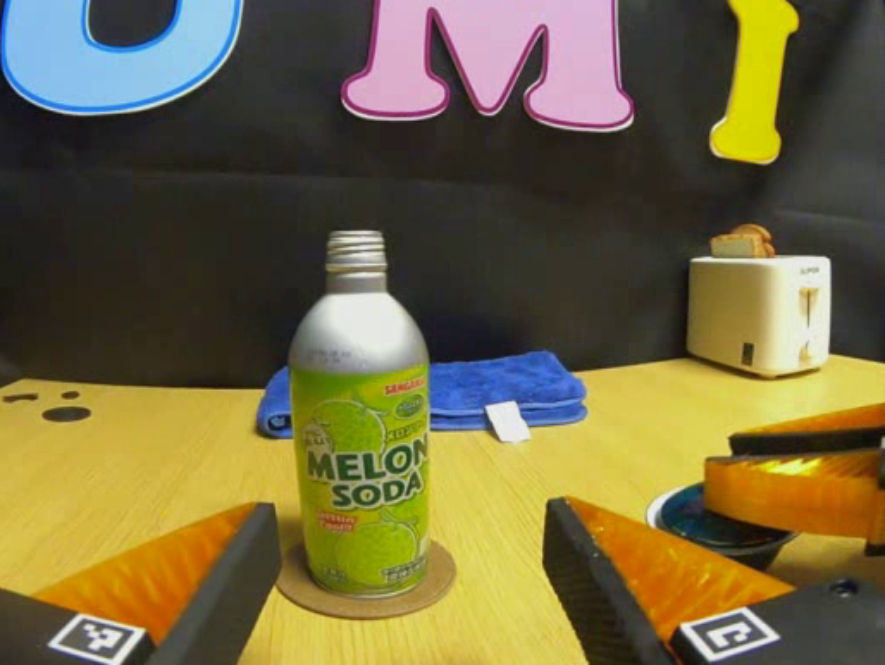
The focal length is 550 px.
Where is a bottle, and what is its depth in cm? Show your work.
Position in the image: (358, 360)
Opposite edges: (291, 414), (427, 414)
Apparent span = 427 − 291 = 136 px
Physical span ≈ 5.8 cm
Distance = focal length × physical span / apparent span = 550 × 5.8 / 136 = 23.5 cm
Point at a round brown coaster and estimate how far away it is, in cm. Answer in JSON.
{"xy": [343, 605], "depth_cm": 21.8}
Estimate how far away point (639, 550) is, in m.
0.10
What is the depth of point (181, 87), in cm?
51.2
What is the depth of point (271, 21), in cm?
52.1
